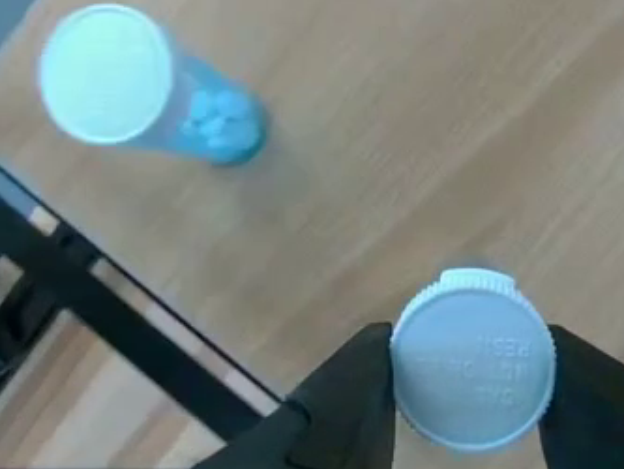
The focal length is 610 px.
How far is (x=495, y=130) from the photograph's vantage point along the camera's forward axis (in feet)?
0.530

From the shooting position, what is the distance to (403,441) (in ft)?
0.563

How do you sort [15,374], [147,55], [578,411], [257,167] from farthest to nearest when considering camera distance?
[15,374], [257,167], [147,55], [578,411]

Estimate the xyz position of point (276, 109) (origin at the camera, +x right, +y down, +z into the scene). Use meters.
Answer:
(-0.009, -0.035, 0.177)

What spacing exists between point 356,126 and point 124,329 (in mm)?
79

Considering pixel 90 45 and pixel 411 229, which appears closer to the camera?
pixel 90 45

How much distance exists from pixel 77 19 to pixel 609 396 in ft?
0.368

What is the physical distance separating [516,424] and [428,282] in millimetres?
79

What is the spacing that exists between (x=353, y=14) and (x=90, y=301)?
0.101 meters

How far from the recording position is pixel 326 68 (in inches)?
6.82

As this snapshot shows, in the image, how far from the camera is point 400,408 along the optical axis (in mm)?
94

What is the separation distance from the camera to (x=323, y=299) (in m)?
0.175

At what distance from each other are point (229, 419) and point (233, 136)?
7.2cm

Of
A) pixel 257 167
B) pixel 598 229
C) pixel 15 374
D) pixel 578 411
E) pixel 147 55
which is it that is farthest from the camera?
pixel 15 374

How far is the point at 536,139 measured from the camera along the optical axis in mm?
159

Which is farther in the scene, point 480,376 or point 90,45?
point 90,45

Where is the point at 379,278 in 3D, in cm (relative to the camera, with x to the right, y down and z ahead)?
(1.9, 1.2, 17.1)

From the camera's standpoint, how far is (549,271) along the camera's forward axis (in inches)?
6.24

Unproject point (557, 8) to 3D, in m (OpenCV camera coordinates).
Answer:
(0.066, -0.061, 0.157)

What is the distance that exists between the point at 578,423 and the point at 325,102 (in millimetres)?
119

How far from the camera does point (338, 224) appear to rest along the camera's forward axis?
17.3cm

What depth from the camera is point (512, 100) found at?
160 millimetres

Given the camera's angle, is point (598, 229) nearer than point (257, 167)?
Yes
